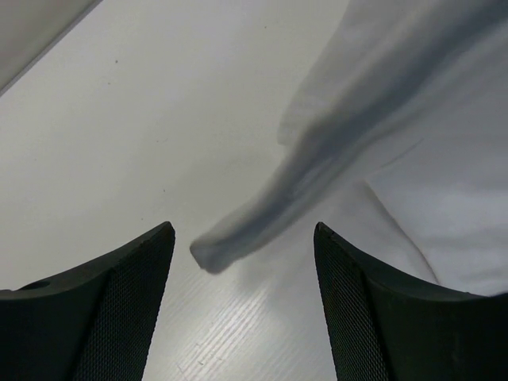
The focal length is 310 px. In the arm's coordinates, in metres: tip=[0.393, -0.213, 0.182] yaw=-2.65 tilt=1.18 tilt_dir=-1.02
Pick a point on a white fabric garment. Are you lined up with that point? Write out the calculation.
White fabric garment: at (415, 182)
Spot straight below the gripper: (269, 258)
Offset right in the image ≈ 0.146 m
Offset up in the image ≈ 0.073 m
Image right, in the arm's axes = (cos(yaw), sin(yaw)) = (cos(-2.65), sin(-2.65)) = (-0.882, -0.472)
Image up, in the arm's axes = (-sin(yaw), cos(yaw)) = (0.472, -0.882)
Move = offset right × image right + offset up × image up = 0.146 × (-0.882, -0.472) + 0.073 × (0.472, -0.882) = (-0.094, -0.133) m
Target = tip + move = (0.393, -0.213) + (-0.094, -0.133) = (0.299, -0.346) m
Distance to move = √((-0.094)² + (-0.133)²) = 0.163 m
Lined up (within 0.02 m)? 0.163 ≥ 0.02, so no
